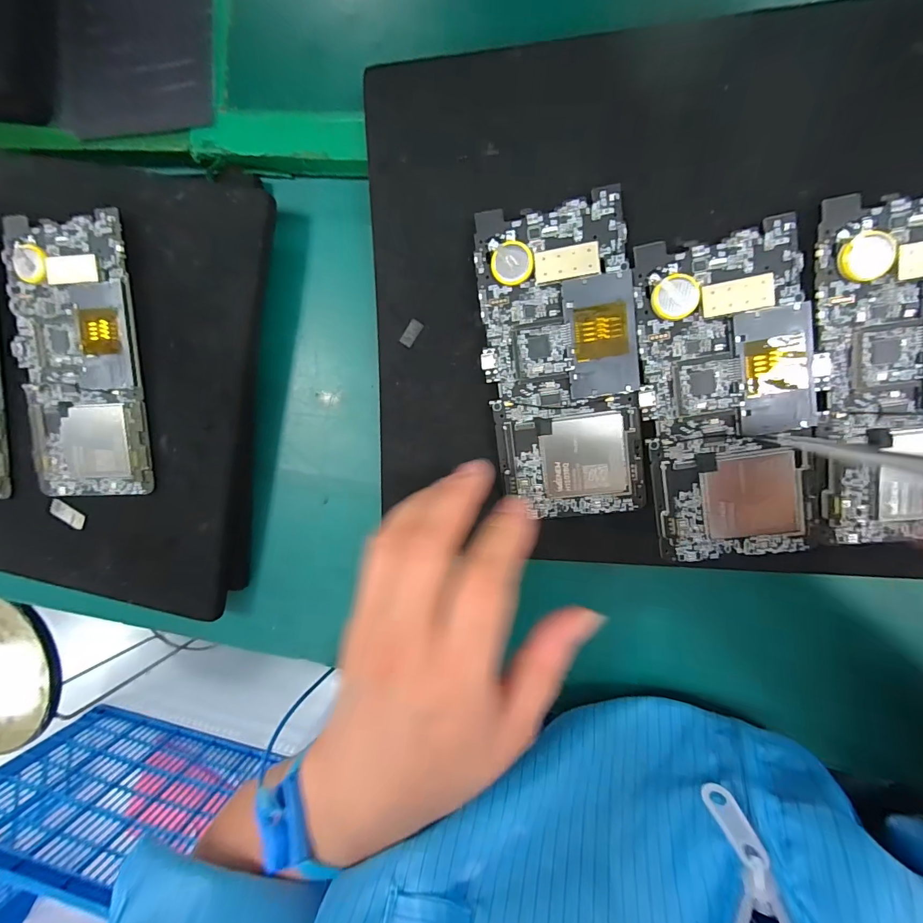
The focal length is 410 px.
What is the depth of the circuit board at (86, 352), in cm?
23.7
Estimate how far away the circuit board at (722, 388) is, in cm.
20.0
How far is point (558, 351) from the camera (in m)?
0.20
